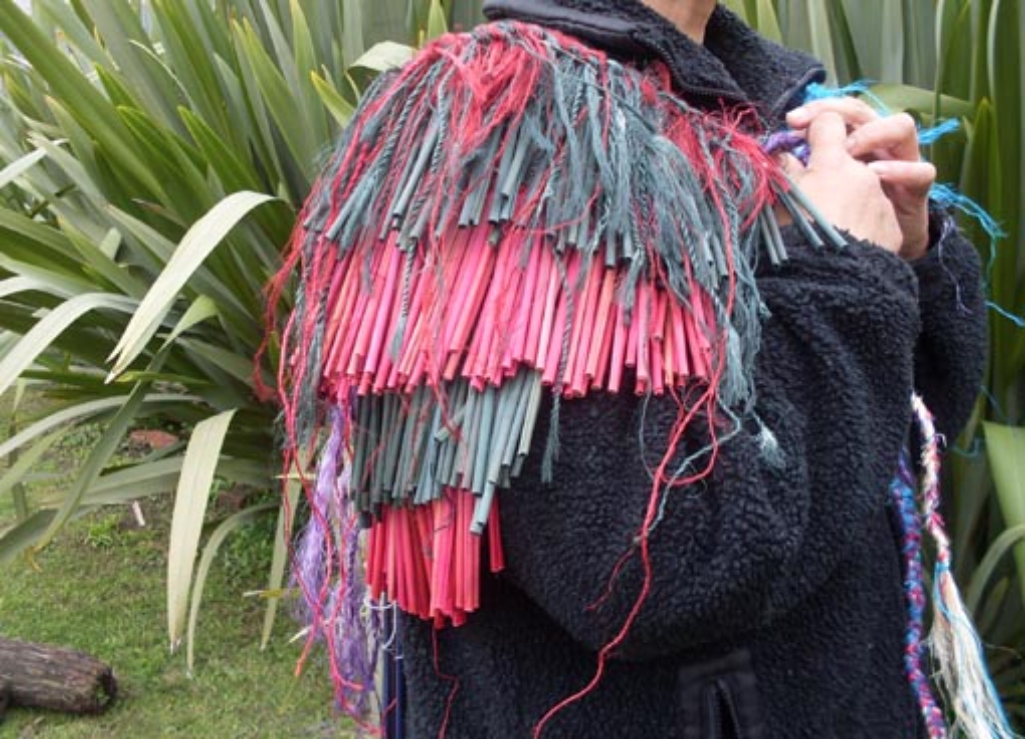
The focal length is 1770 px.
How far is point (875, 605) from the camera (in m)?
1.354
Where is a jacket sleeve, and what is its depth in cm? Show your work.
Pixel: (744, 493)
Edges: (551, 617), (925, 268)
Size in pixels = sqrt((925 - 551)**2 + (617 - 268)**2) = 512 px
Actual size ~ 35.0 cm
Distance = focal length * actual size / size in pixels = 1770 * 35.0 / 512 = 121.0 cm
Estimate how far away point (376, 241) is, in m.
1.253
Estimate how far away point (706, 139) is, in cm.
129.2
